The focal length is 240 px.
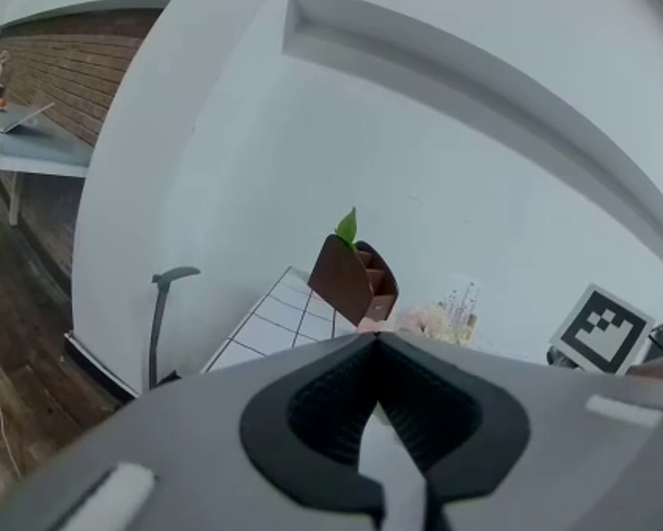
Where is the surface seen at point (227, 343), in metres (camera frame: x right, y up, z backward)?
(-0.118, -0.089, -0.266)

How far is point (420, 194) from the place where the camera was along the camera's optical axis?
63.7 cm

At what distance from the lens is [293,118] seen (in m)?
0.638

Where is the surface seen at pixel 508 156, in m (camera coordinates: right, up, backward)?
(0.558, 0.336, -0.565)

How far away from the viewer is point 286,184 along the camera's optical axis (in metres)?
0.686

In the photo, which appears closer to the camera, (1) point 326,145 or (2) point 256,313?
(2) point 256,313

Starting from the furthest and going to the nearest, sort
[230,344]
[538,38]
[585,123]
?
1. [585,123]
2. [538,38]
3. [230,344]

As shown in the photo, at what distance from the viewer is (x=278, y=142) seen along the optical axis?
0.661 meters

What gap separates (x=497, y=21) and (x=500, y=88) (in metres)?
0.211

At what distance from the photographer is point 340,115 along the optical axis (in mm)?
617

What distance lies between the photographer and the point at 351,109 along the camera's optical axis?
60.7cm

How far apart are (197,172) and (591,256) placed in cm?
138.0

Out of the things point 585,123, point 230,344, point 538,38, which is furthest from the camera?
point 585,123

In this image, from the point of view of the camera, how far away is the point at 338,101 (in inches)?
23.89

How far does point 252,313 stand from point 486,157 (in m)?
0.746

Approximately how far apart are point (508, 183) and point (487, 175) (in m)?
0.080

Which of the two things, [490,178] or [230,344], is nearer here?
[230,344]

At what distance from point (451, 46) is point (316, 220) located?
2.116 feet

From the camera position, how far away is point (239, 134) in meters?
0.648

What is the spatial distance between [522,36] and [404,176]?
57.6cm

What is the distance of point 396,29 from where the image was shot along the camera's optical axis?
1.455 ft

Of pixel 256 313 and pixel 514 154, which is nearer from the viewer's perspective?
pixel 256 313

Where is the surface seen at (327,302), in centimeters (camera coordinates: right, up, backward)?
(-0.8, -7.2, -47.3)
